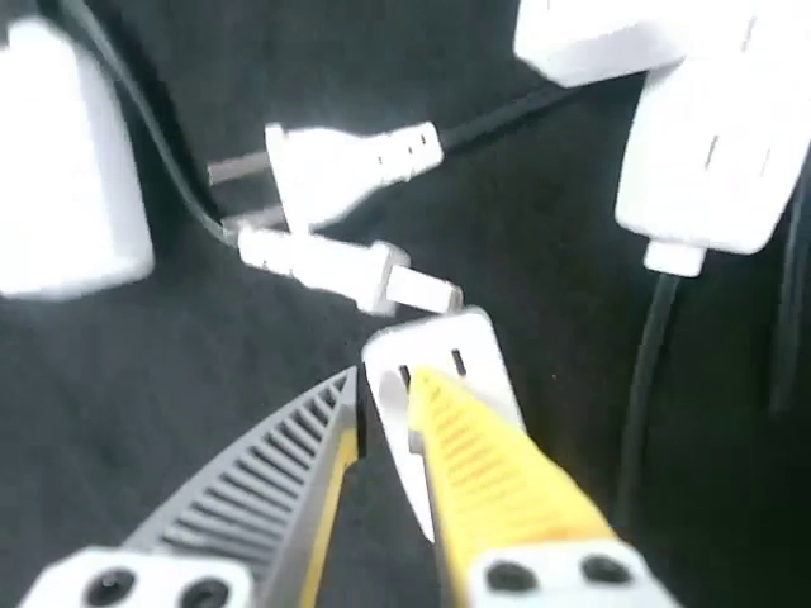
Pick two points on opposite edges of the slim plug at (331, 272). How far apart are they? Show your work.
True size ≈ 4.8 cm
Edges: (246, 263), (455, 286)
Apparent size = √((455 − 246)² + (286 − 263)²) = 210 px
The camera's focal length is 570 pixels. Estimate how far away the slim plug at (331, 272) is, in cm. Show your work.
Depth = focal length × true size / apparent size = 570 × 4.8 / 210 = 13.0 cm
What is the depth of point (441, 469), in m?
0.10
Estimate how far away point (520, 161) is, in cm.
12.8
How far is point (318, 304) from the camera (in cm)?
13.6
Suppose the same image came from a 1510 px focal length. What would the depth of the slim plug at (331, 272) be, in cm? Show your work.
Depth = focal length × true size / apparent size = 1510 × 4.8 / 210 = 34.5 cm
